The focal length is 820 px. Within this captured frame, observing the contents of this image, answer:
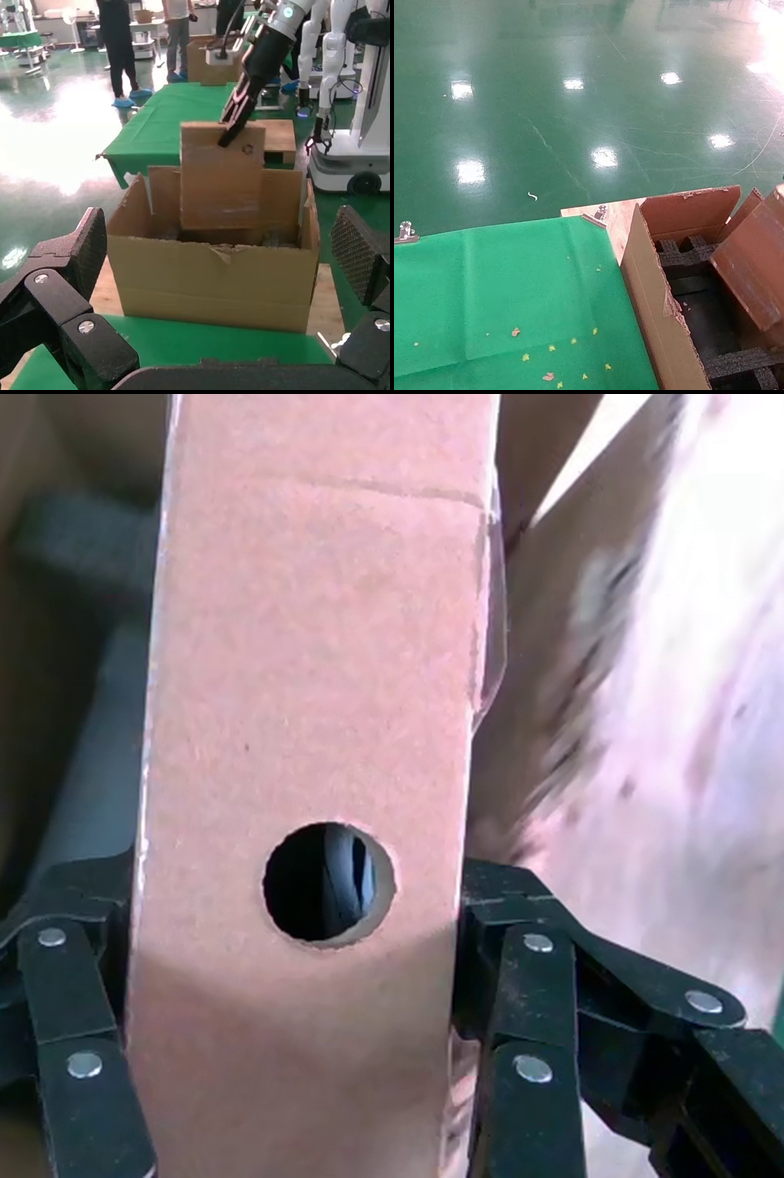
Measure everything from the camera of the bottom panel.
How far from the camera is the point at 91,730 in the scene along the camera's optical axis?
53.4 centimetres

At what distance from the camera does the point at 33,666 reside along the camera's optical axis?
470 millimetres

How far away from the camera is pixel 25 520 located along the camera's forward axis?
1.379ft

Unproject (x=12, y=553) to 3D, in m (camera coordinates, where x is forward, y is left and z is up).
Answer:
(0.420, 0.205, 0.127)

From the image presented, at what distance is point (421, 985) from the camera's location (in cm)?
12.6

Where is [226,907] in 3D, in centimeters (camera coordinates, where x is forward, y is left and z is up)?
(11.9, 2.5, -1.8)

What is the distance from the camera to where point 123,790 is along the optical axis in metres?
0.524

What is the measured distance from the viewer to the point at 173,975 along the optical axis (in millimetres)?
117

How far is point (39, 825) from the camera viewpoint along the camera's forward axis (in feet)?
1.732

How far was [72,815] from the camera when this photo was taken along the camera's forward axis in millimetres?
527

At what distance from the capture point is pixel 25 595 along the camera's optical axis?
0.441 meters
